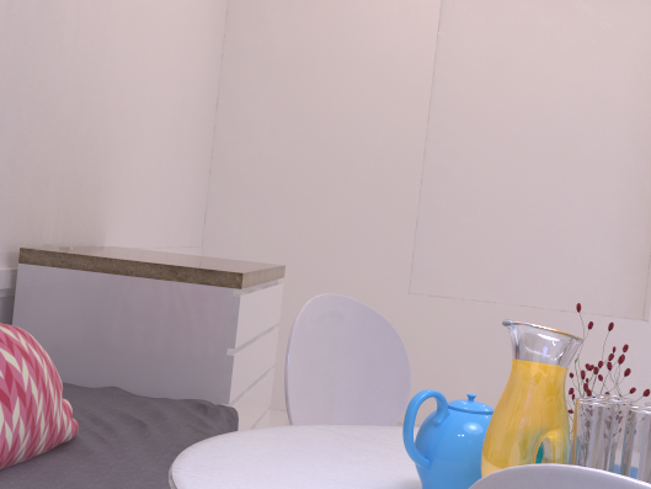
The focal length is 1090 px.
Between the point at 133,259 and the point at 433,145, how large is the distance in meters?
3.24

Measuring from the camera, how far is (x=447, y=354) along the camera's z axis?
5.96m

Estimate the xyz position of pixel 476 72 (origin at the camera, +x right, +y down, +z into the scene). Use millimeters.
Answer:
(816, -938, 6081)

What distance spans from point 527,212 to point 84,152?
3.03 meters

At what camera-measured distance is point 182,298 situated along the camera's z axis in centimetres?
303

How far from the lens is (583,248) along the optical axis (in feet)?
19.8

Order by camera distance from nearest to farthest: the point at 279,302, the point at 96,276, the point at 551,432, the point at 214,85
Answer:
1. the point at 551,432
2. the point at 96,276
3. the point at 279,302
4. the point at 214,85

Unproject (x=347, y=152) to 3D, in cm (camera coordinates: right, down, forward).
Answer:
(12, -50, 600)

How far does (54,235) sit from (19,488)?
1.76 meters

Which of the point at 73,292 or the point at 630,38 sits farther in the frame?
the point at 630,38

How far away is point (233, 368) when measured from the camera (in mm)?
3019

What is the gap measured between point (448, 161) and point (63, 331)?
342cm

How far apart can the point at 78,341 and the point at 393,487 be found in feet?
5.54

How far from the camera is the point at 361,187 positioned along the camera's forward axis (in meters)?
5.99

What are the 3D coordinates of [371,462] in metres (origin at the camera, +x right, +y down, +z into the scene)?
(0.07, 0.34, 1.71)

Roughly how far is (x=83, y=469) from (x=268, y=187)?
407 centimetres

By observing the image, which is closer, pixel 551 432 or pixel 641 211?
pixel 551 432

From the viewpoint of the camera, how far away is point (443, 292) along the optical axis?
6.10 m

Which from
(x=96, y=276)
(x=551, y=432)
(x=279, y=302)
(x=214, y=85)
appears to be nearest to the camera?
(x=551, y=432)

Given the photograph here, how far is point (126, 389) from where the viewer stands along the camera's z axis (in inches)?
120

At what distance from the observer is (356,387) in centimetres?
251

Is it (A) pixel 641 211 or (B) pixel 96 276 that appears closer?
(B) pixel 96 276

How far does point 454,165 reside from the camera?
6.09m
